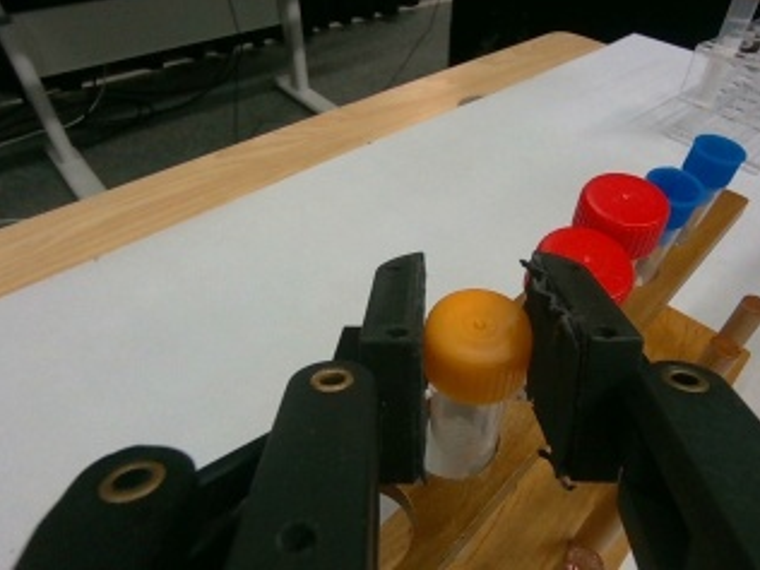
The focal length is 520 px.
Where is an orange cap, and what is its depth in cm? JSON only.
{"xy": [475, 325], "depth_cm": 8.9}
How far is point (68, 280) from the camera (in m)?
0.28
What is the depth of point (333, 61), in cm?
207.6
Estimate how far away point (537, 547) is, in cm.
17.6
